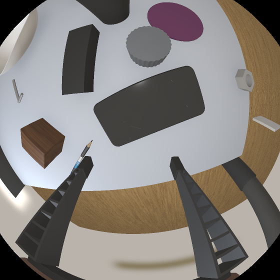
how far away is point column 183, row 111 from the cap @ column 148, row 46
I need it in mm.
100
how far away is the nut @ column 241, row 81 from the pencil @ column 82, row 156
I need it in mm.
327
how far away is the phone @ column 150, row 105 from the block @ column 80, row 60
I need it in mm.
115
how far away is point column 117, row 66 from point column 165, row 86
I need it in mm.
73
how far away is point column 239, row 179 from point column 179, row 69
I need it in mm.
432
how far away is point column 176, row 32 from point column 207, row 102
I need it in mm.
122
